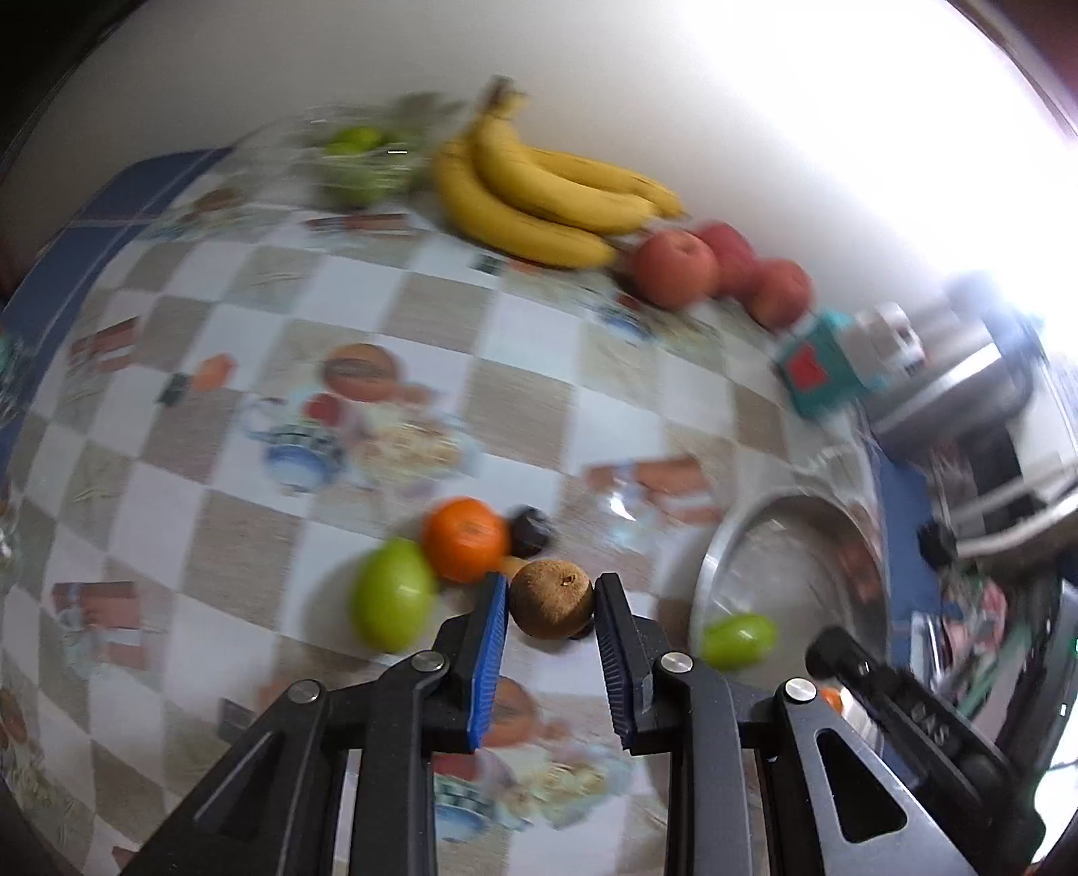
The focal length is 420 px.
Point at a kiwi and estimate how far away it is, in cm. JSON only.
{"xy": [552, 600], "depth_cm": 10.9}
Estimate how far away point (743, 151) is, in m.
0.287
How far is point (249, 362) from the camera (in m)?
0.206
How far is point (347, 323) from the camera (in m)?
0.235
